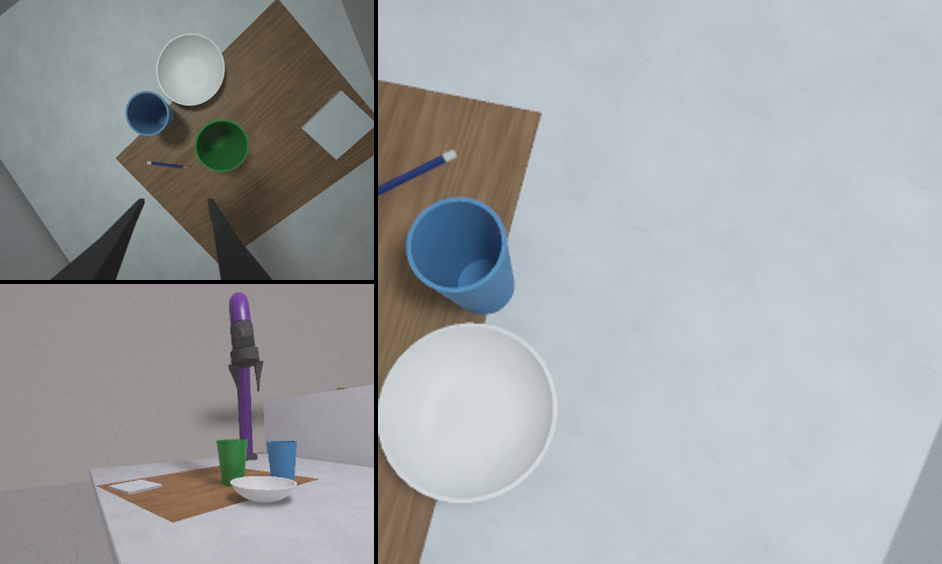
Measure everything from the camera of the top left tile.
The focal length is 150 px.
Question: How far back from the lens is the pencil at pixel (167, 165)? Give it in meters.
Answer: 0.338 m from the camera.

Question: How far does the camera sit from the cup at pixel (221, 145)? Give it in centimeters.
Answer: It's roughly 32.4 cm from the lens.

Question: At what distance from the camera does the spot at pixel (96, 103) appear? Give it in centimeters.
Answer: 33.8 cm or so.

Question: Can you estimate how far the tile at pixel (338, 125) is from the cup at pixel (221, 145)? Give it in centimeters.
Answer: 23.3 cm

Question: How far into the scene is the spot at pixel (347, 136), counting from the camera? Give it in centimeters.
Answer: It's roughly 30.1 cm from the lens.

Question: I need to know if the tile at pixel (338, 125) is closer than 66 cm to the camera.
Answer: yes

